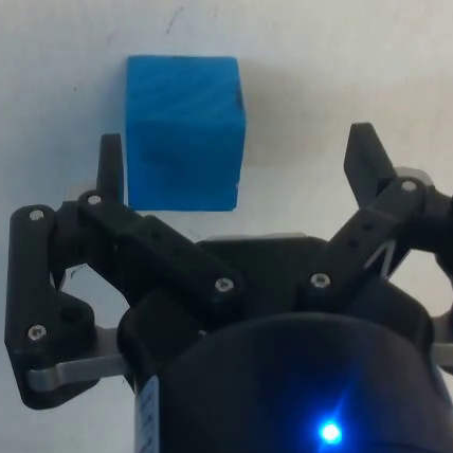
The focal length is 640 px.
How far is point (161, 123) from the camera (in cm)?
25.5
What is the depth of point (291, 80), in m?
0.298
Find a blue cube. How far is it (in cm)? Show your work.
Pixel: (184, 109)
Edge pixels: (185, 56), (185, 210)
Span in pixels = 210 - 56 = 154 px
Actual span ≈ 6.8 cm
Depth = focal length * actual span / span in pixels = 640 * 6.8 / 154 = 28.3 cm
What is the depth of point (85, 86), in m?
0.302
